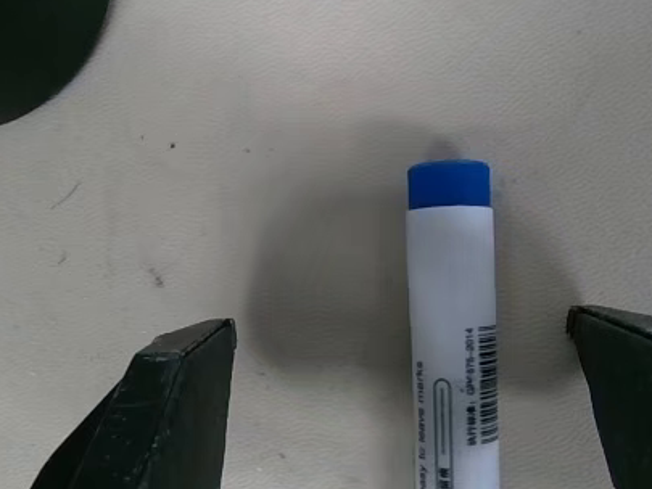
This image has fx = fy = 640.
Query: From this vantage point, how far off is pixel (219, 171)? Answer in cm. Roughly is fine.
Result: 12
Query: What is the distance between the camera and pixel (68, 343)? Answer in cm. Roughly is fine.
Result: 12
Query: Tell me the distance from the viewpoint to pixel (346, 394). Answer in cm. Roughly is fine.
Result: 11
